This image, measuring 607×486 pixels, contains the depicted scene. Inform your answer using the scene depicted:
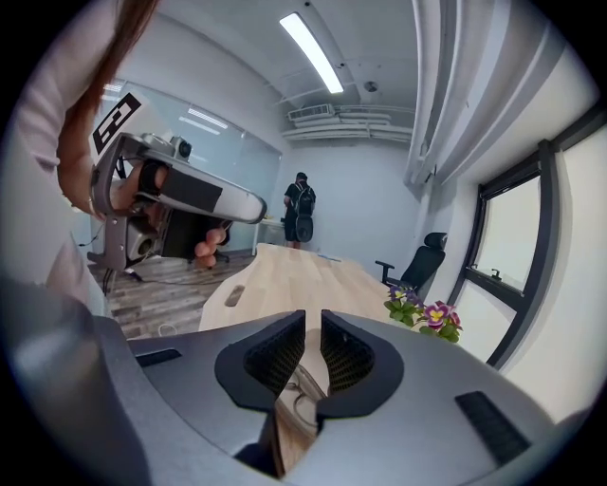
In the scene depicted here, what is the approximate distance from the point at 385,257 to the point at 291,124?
3.69 metres

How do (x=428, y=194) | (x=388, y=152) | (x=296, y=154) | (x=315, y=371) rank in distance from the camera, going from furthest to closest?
(x=296, y=154), (x=388, y=152), (x=428, y=194), (x=315, y=371)

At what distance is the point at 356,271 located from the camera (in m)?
0.86

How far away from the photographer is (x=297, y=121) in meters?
2.34

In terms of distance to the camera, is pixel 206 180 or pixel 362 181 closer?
pixel 206 180

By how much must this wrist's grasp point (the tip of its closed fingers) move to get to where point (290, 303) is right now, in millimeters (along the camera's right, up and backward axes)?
(-48, -129, -297)

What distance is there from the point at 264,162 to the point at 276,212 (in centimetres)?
117.8

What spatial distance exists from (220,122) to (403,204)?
3.38m

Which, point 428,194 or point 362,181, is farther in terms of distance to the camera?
point 362,181

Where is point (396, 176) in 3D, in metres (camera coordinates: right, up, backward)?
(1.518, 1.136, -2.134)

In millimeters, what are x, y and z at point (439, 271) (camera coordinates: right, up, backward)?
(1284, -299, -1109)

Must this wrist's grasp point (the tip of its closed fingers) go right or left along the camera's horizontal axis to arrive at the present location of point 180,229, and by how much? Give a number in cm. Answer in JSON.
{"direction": "left", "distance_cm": 11.6}

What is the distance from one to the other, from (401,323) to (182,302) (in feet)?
5.24

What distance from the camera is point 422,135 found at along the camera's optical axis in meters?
0.90

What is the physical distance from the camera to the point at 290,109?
105.71 inches

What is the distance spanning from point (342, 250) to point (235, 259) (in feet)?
6.44

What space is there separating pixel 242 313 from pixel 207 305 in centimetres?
9.3

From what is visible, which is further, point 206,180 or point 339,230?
point 339,230

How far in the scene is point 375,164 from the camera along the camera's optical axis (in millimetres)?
2306

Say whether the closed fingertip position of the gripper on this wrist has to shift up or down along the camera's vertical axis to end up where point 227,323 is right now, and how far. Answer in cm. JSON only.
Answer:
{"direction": "down", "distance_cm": 12.6}

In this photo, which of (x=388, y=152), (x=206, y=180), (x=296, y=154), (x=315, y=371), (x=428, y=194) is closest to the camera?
(x=206, y=180)

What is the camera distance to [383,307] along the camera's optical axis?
476 mm

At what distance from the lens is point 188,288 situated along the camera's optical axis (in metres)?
1.21

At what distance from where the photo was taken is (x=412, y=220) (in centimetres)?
206.2

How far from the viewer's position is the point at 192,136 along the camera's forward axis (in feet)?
5.00

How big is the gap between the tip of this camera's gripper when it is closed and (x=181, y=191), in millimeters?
127

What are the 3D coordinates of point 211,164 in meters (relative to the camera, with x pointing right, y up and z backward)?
(-1.628, 1.289, -1.963)
